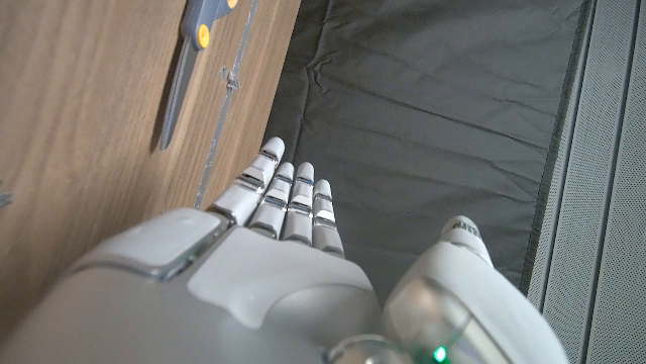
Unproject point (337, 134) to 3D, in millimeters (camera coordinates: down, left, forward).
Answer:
(-133, -28, 590)

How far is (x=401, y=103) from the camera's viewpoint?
0.61 metres

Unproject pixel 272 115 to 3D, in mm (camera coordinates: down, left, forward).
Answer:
(-173, 139, 568)

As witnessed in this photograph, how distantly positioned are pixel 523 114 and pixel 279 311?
2.878 ft

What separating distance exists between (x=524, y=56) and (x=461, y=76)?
211 millimetres

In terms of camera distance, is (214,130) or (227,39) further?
(214,130)

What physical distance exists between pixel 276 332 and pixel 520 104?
0.88m

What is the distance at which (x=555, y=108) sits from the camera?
26.56 inches

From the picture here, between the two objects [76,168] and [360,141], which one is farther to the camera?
[360,141]

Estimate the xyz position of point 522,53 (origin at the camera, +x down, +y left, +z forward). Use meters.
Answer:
(-0.372, -0.575, 0.660)

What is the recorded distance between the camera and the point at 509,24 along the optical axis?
2.143 ft

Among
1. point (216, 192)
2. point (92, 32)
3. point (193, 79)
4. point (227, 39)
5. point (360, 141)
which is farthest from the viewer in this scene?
point (360, 141)

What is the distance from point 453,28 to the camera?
24.91 inches

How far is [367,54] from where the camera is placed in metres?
0.60

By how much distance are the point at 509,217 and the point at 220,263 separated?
2.688 feet

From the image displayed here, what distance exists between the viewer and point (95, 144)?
135 mm

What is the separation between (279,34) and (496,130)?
633 mm

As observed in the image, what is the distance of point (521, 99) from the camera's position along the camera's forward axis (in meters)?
0.66

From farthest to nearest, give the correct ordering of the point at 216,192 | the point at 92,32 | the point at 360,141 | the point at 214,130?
the point at 360,141 → the point at 216,192 → the point at 214,130 → the point at 92,32

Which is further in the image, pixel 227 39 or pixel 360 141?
pixel 360 141

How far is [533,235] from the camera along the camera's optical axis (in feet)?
2.18

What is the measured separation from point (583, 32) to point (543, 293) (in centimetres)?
117.1

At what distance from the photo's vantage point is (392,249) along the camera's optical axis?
610mm
